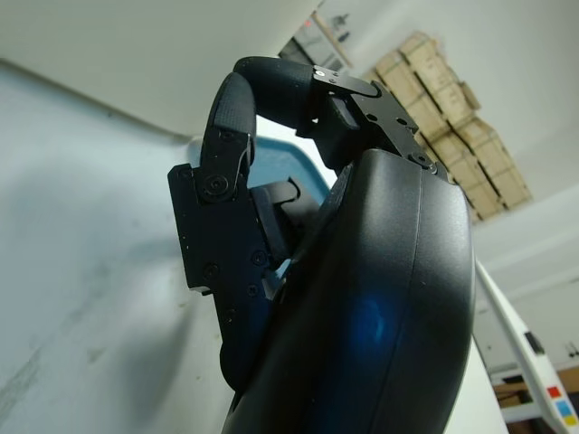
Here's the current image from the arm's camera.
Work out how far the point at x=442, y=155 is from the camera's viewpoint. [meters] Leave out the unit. 2.367
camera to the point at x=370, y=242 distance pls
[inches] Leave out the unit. 2.3
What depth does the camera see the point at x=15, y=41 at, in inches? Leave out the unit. 4.2
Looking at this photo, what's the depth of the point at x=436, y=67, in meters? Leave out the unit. 2.166
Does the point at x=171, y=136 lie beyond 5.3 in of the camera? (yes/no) yes
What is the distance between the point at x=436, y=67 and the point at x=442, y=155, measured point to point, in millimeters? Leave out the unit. 716
